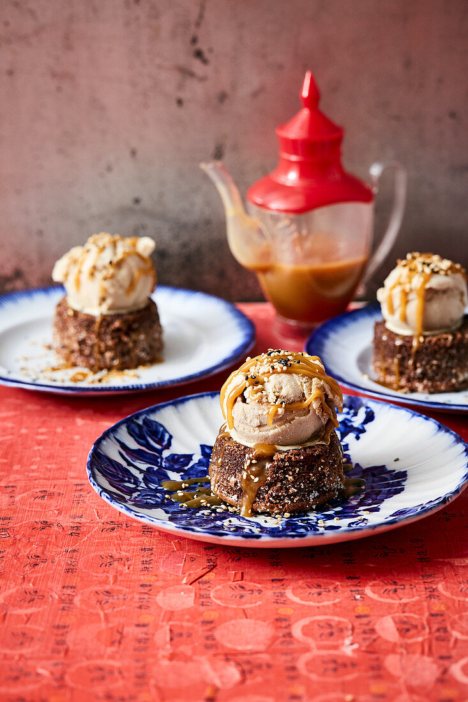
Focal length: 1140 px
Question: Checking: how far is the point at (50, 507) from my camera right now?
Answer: 648 mm

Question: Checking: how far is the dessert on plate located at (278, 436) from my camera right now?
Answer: 631 mm

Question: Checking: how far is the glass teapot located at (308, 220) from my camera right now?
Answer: 861 mm

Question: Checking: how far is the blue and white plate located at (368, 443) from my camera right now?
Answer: 688 mm

